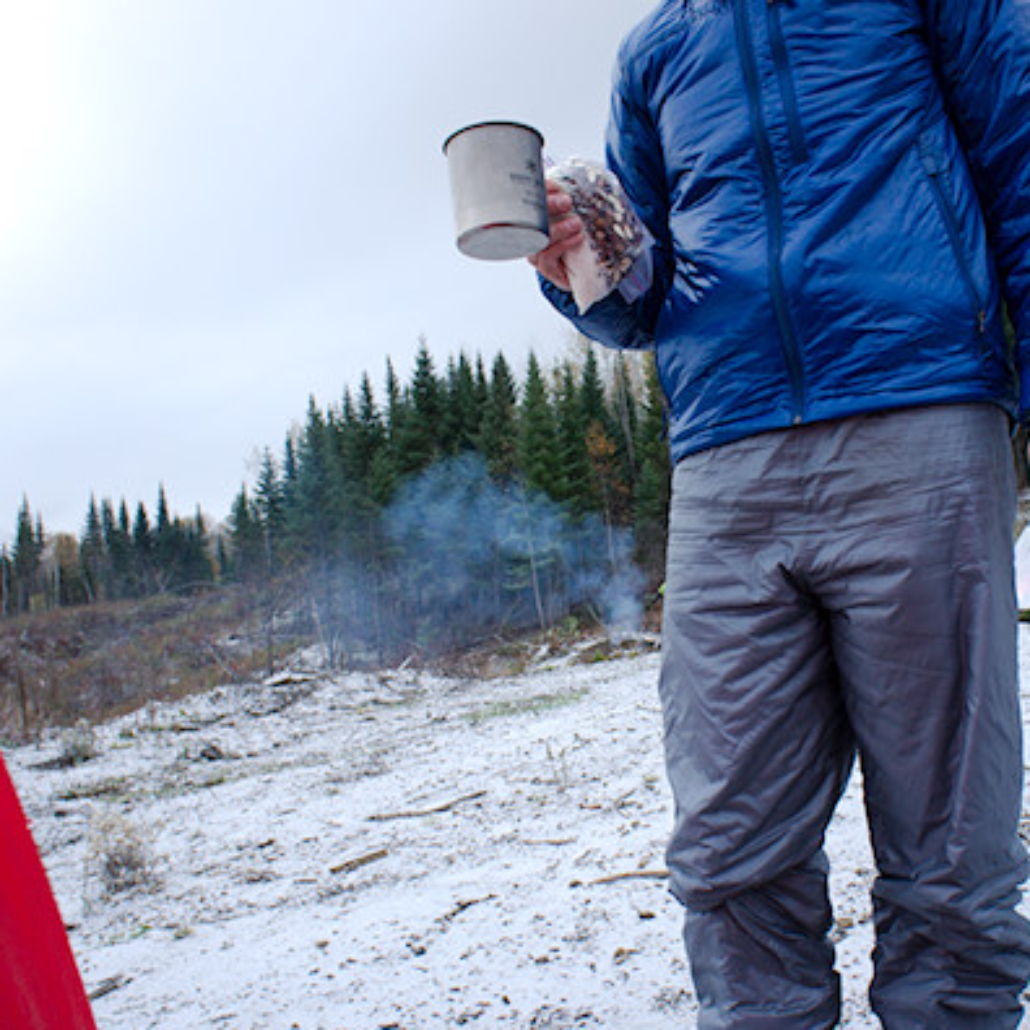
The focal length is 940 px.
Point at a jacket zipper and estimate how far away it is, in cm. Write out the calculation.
Pixel: (953, 232)
Opposite edges: (924, 141), (984, 334)
Apparent size = √((984 − 924)² + (334 − 141)²) = 202 px
True size ≈ 19.8 cm
Distance = focal length × true size / apparent size = 940 × 19.8 / 202 = 92.1 cm
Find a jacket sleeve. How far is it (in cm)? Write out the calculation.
Pixel: (651, 209)
Opposite edges: (620, 347), (628, 45)
Apparent size = √((628 − 620)² + (347 − 45)²) = 302 px
True size ≈ 35.5 cm
Distance = focal length × true size / apparent size = 940 × 35.5 / 302 = 110.5 cm
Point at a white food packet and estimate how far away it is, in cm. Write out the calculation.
Pixel: (602, 235)
Opposite edges: (583, 159), (628, 300)
Apparent size = √((628 − 583)² + (300 − 159)²) = 148 px
True size ≈ 15.5 cm
Distance = focal length × true size / apparent size = 940 × 15.5 / 148 = 98.4 cm
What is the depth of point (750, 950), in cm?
95.9
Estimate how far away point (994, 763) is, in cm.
90.9
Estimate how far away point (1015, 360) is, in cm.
94.6
